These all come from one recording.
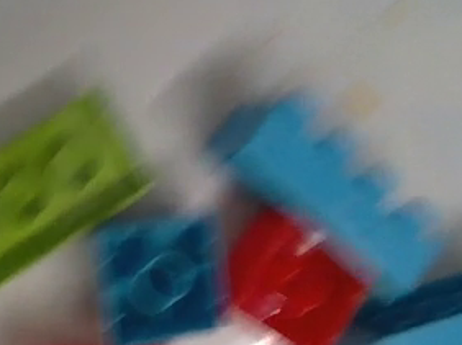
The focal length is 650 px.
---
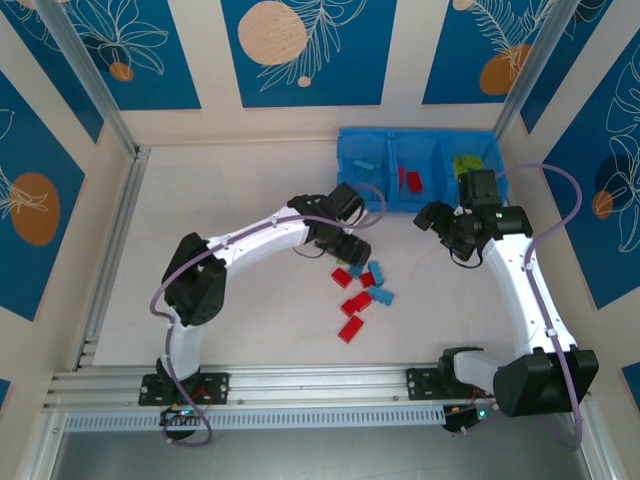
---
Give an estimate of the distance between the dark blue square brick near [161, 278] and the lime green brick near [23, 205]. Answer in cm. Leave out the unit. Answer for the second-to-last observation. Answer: 4.2
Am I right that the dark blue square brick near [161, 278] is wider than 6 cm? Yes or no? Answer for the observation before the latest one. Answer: no
